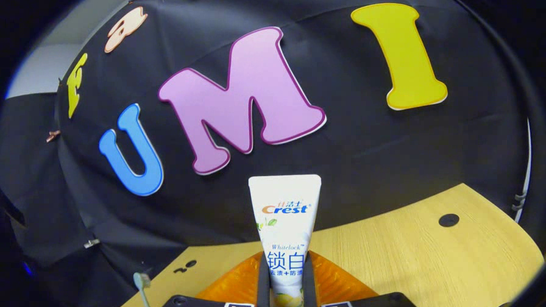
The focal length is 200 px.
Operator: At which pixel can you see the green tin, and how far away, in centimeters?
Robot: Green tin not visible.
Operator: Work out how far the spot at pixel 187,156 is from the camera's viewpoint.
Robot: Approx. 49.1 centimetres.
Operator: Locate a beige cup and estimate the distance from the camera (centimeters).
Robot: Not found.
